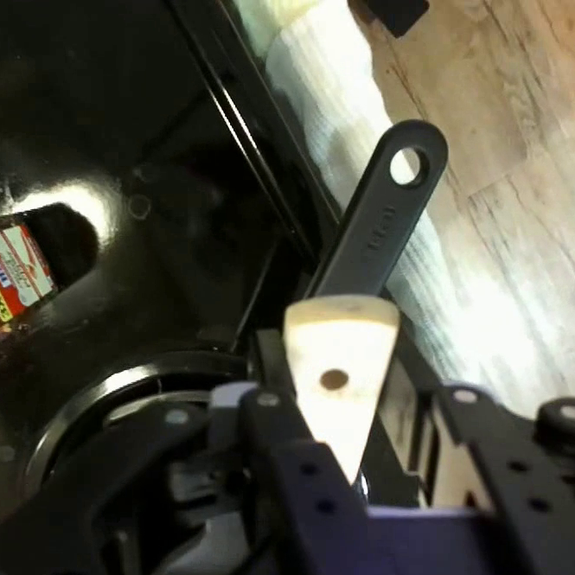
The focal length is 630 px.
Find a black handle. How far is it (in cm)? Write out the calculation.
Position in the image: (375, 224)
Edges: (350, 201), (412, 232)
Span in pixels = sqrt((412 - 350)**2 + (232 - 201)**2) = 69 px
Physical span ~ 3.1 cm
Distance from the camera = focal length * physical span / span in pixels = 630 * 3.1 / 69 = 28.3 cm
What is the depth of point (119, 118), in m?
0.373
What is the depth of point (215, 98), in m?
0.369
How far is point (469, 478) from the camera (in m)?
0.106
